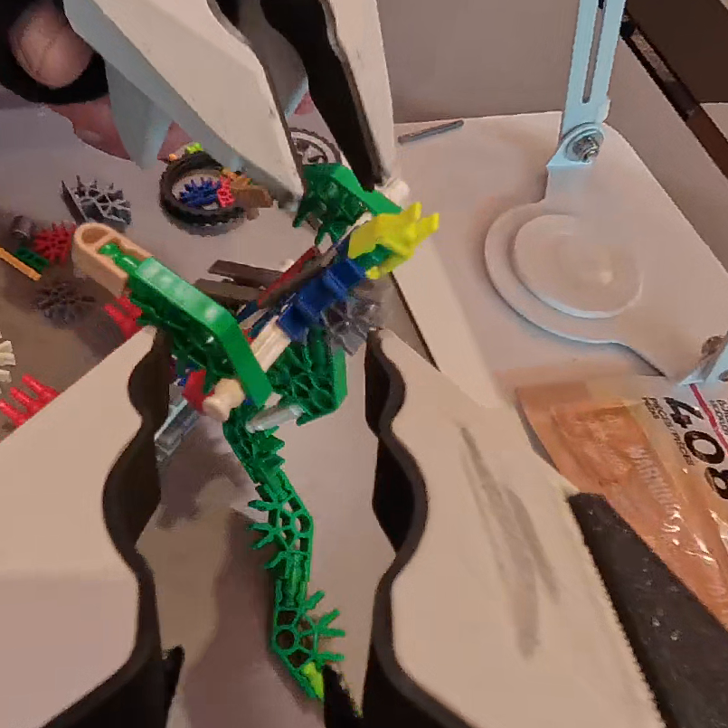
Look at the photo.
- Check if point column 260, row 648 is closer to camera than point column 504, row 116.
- Yes
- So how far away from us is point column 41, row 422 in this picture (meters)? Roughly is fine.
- Around 0.10 metres.
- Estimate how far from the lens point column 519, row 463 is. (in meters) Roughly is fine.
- It's roughly 0.10 metres from the lens.
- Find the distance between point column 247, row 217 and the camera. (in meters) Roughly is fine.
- 0.34 metres or so.
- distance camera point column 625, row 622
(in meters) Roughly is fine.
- It's about 0.08 metres away.
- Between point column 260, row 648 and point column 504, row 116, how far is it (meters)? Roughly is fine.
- That's roughly 0.32 metres.
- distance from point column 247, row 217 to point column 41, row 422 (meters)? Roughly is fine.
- It comes to 0.25 metres.
